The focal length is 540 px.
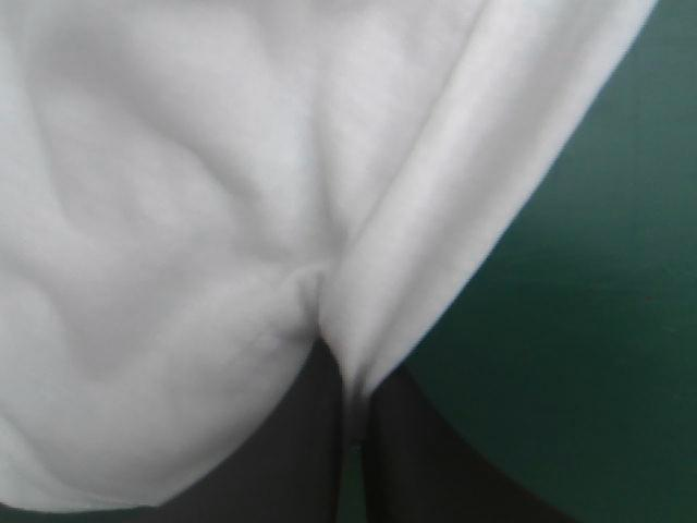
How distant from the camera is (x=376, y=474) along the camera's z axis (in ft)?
0.286

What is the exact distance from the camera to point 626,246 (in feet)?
0.319

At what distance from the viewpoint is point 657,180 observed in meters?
0.093

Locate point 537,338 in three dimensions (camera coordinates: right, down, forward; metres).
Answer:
(0.037, 0.020, 0.105)

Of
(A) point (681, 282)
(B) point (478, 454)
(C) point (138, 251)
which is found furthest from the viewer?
(C) point (138, 251)

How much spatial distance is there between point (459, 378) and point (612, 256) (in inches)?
1.49

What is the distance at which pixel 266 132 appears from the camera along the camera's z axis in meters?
0.114

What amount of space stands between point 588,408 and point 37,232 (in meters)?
0.128

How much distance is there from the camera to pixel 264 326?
12.2cm

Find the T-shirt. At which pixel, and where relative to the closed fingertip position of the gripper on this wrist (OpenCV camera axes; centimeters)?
[196,218], offset (-3.6, -3.6, 0.0)

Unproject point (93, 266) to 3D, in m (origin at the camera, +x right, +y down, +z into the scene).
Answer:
(-0.060, 0.007, 0.128)

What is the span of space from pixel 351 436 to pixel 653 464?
0.064 meters

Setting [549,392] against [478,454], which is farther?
[549,392]

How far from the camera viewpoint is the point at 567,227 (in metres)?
0.097

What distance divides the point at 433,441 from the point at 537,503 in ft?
0.060

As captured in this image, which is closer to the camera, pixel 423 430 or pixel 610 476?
pixel 423 430

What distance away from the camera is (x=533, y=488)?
118mm

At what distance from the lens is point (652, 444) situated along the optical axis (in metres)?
0.111
